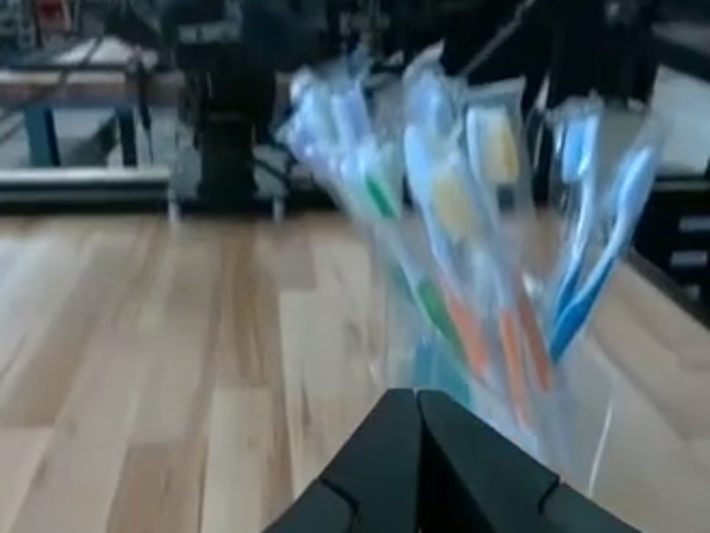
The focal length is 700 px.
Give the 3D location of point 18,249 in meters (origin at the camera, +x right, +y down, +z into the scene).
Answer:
(-0.308, -0.016, 0.638)

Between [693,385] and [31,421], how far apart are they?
40.5cm

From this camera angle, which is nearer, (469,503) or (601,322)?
(469,503)

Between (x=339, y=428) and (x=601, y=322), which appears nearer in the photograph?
(x=339, y=428)

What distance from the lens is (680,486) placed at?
352 mm

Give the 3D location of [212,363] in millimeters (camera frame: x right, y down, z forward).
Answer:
(-94, 64, 456)

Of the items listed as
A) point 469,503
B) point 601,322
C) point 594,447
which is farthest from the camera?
point 601,322

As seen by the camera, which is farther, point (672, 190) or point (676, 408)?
point (672, 190)

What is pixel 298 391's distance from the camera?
42.8 cm

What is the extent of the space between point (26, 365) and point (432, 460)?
1.402 ft

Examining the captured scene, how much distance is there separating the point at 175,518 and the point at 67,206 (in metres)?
0.500

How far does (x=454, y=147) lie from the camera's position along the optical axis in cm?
29.2

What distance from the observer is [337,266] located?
2.020 feet

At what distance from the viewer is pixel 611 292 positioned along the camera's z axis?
0.577 metres

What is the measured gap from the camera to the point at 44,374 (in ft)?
1.444

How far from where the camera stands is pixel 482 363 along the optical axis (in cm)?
30.3

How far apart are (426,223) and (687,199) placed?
61.8cm

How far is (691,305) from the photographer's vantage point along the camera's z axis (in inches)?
21.38

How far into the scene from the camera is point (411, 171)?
292mm

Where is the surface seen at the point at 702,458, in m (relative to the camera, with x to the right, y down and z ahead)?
(0.189, 0.104, 0.373)

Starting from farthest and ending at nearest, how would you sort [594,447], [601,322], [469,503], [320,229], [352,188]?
1. [320,229]
2. [601,322]
3. [594,447]
4. [352,188]
5. [469,503]

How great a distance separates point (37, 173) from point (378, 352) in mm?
524

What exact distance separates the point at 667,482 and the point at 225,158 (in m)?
0.525
